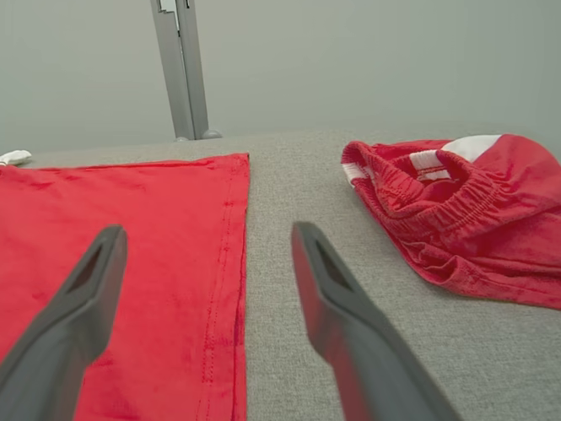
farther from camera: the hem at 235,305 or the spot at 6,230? the spot at 6,230
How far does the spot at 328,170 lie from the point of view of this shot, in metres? 0.398 metres
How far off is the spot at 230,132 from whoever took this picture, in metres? 0.803 metres
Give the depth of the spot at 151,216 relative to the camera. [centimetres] 32.8 centimetres
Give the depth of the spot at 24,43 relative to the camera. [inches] 25.6 inches
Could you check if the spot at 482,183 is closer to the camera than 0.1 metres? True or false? false
